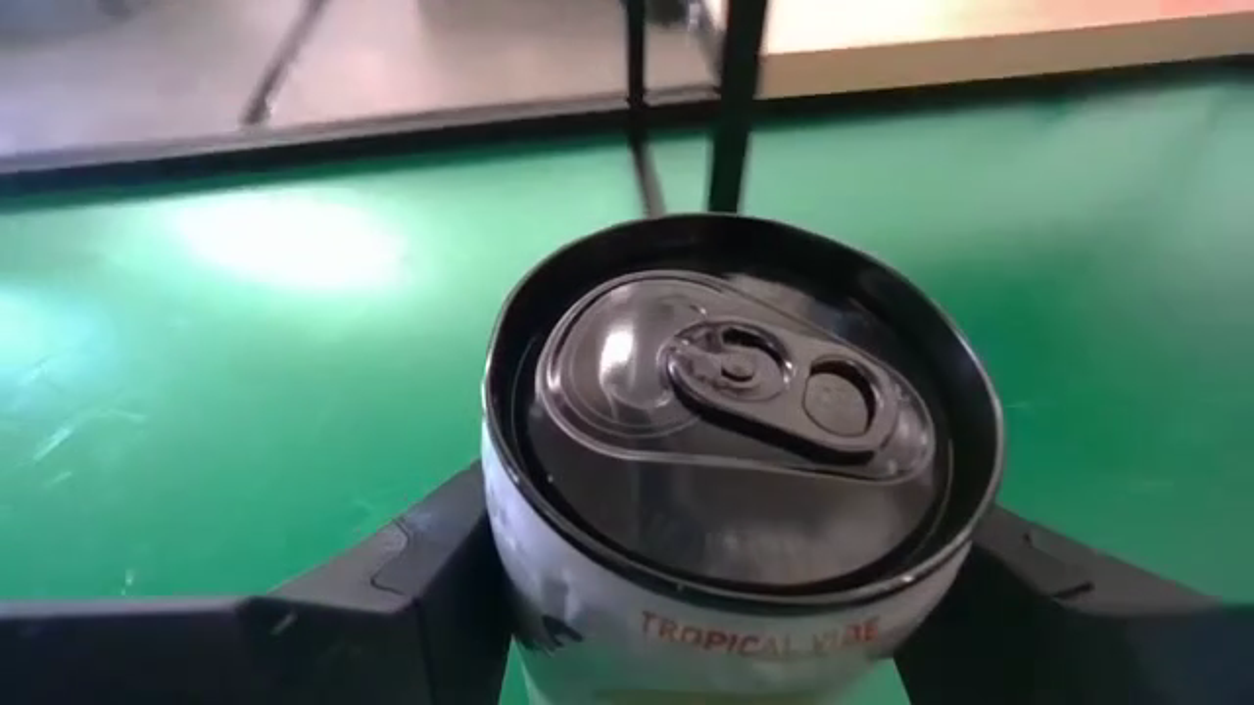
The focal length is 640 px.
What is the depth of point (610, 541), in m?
0.068
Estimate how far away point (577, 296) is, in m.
0.091
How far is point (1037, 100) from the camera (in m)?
0.401
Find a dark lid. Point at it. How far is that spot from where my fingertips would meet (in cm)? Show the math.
Where the fingertips would meet: at (691, 469), depth: about 11.0 cm
Dark lid: at (733, 437), depth: about 7.5 cm
Ahead = object depth - fingertip depth = 7.5 - 11.0 = -3.5 cm
Right of the fingertips: about 0.2 cm
Down from the fingertips: about -1.0 cm
Straight-line distance = sqrt(ahead^2 + right^2 + down^2) = sqrt((-3.5)^2 + 0.2^2 + (-1.0)^2) = 3.6 cm
